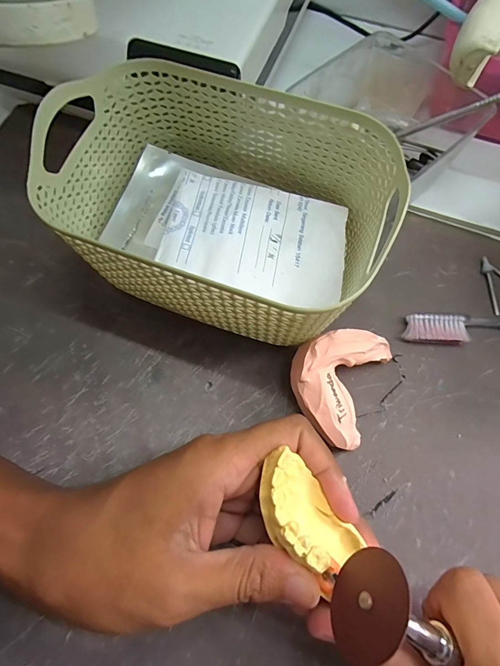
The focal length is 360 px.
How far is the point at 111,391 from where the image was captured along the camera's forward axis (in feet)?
0.719

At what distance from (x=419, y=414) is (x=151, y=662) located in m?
0.194

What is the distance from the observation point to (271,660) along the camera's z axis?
17.8cm

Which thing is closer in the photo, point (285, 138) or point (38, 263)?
point (285, 138)

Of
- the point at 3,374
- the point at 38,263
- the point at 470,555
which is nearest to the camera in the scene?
the point at 470,555

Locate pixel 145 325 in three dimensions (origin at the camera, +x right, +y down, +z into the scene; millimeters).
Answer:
(-68, -5, 231)

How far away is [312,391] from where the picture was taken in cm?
19.2

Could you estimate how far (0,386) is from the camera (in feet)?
0.716

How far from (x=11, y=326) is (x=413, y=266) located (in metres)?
0.272

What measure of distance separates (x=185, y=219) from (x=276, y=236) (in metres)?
0.053

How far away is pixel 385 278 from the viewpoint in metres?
0.246

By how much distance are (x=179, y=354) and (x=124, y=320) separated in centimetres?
4.4

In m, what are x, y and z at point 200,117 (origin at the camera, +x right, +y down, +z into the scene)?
(-0.030, -0.129, 0.214)

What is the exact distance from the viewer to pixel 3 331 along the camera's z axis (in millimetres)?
229

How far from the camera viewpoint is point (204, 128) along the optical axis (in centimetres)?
22.1

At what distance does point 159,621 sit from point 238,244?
0.567ft

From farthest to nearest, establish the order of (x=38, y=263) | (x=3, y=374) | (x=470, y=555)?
(x=38, y=263) > (x=3, y=374) > (x=470, y=555)

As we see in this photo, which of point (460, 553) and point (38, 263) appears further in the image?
point (38, 263)

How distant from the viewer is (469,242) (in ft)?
0.830

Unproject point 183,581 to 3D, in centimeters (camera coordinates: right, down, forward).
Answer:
(-2.5, 9.3, 13.3)

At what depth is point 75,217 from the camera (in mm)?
201

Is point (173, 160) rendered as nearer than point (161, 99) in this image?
No

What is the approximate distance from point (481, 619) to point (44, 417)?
0.228 m
